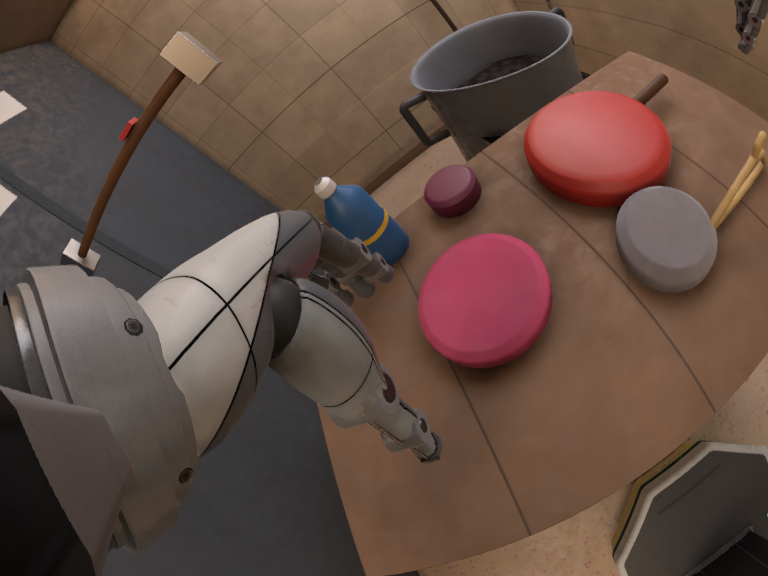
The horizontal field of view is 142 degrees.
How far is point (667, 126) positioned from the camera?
31.4 cm

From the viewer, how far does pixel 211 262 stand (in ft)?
0.234

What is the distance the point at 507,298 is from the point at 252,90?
1.787m

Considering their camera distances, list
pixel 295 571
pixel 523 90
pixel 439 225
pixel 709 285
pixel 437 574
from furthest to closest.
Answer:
pixel 437 574 → pixel 523 90 → pixel 295 571 → pixel 439 225 → pixel 709 285

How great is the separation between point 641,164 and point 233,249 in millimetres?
475

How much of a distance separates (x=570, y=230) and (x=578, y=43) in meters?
1.808

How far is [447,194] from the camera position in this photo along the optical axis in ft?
1.608

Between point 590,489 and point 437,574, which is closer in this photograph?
point 590,489

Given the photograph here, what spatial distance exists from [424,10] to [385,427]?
6.827ft

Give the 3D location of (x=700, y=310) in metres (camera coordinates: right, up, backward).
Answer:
(0.371, -0.026, -0.226)

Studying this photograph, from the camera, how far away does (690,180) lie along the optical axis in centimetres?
27.3

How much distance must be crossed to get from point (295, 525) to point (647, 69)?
1462 mm

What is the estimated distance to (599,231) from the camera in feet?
1.141

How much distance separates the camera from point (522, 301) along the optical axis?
0.346 m

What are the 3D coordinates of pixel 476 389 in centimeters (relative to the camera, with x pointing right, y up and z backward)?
(11.8, -12.9, -36.8)

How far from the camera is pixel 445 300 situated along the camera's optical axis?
41.2cm

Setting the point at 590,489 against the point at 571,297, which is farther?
the point at 571,297

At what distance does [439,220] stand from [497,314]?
230 millimetres

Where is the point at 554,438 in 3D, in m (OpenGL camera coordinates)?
(0.193, -0.170, -0.285)

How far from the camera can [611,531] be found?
59.5 centimetres

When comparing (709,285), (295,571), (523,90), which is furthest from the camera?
(523,90)

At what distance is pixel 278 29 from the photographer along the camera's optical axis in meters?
1.193

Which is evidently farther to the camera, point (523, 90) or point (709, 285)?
point (523, 90)
